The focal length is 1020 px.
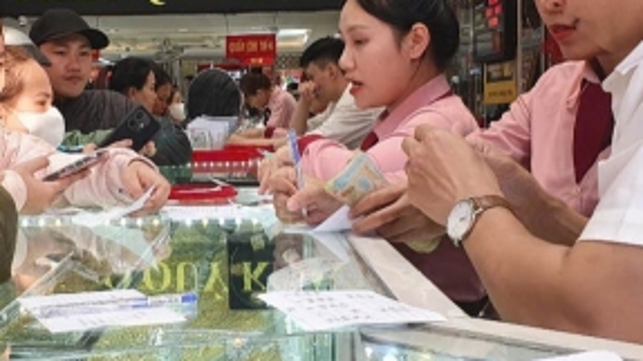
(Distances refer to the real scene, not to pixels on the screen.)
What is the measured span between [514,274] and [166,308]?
1.55 ft

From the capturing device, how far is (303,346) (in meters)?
1.14

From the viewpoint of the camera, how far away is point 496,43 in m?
5.77

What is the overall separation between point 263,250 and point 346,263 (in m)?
0.21

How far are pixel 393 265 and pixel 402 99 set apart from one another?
118 cm

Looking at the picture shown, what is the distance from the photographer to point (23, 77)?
3554mm

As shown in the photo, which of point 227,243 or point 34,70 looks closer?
point 227,243

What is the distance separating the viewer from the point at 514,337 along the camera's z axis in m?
1.17

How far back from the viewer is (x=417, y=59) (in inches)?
109

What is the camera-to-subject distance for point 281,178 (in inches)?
95.7

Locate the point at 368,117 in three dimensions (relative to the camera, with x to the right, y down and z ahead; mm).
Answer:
(200, -273, 4469)

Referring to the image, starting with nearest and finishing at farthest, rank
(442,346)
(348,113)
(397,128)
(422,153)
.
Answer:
(442,346)
(422,153)
(397,128)
(348,113)

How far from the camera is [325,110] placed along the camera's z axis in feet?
22.9

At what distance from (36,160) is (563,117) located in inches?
44.7

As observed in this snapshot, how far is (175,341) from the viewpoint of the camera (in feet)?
3.71

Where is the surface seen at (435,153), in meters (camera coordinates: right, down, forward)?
(0.18, -0.04, 1.70)

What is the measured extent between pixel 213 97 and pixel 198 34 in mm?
3487

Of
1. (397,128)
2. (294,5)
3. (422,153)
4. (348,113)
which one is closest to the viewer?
(422,153)

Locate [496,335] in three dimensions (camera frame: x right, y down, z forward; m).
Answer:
(0.19, 0.17, 1.17)

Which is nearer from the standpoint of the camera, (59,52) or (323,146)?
(323,146)

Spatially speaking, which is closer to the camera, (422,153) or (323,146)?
(422,153)

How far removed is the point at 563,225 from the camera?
1.87m

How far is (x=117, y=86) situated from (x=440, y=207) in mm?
5610
